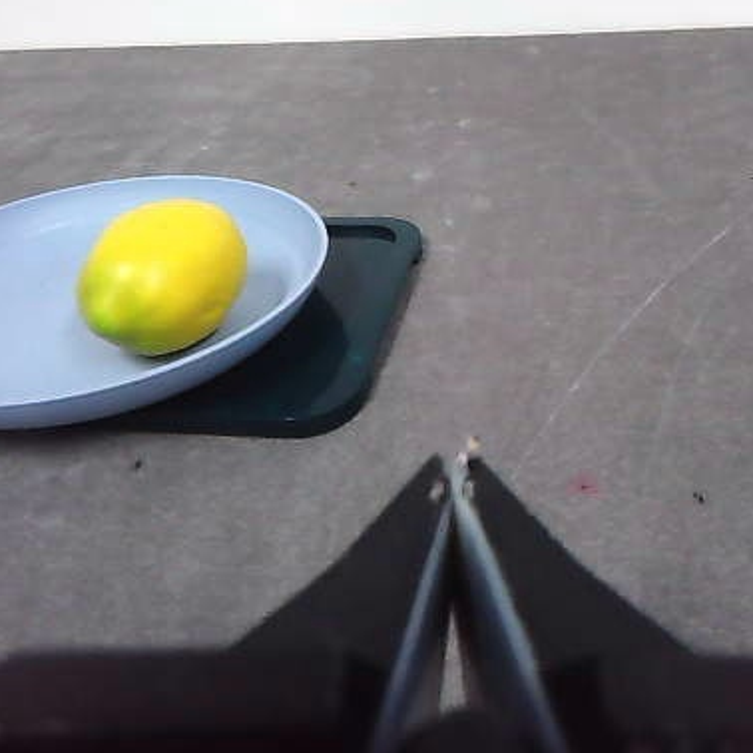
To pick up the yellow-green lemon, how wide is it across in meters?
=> 0.056 metres, roughly.
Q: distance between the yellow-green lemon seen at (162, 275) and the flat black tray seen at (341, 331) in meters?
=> Just about 0.079 metres.
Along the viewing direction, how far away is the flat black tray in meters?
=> The camera is 0.383 metres from the flat black tray.
